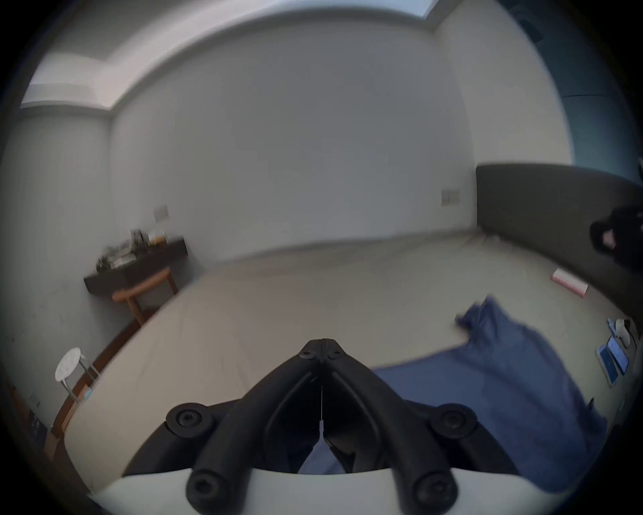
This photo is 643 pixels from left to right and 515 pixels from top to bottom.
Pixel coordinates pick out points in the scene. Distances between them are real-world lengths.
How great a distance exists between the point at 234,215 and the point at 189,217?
1.287 feet

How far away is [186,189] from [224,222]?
1.367 ft

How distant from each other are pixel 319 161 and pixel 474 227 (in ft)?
4.189

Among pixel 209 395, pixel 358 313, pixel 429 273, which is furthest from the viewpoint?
pixel 429 273

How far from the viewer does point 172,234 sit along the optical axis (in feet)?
3.964

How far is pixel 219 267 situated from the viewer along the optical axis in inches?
45.20

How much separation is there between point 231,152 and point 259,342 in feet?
3.796

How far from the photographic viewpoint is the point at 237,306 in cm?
67.2

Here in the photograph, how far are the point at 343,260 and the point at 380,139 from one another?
2.640 ft

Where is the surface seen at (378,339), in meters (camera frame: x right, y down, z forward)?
(0.141, 0.203, 0.435)

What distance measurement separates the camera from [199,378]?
1.146 ft

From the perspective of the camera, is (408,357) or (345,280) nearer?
(408,357)

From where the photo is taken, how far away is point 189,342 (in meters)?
0.481

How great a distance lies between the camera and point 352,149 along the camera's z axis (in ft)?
3.411

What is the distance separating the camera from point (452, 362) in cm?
30.8

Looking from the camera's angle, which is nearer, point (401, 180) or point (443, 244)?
point (443, 244)

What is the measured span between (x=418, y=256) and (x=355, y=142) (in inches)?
30.47

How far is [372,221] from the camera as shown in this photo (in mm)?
1192

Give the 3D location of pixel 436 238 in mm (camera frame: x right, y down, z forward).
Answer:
(729, -129, 1069)

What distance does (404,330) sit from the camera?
0.444 m

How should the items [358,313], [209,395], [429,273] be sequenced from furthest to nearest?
[429,273] > [358,313] > [209,395]

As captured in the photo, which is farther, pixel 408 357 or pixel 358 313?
pixel 358 313

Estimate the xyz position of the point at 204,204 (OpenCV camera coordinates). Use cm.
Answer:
(-82.7, -38.3, 114.1)
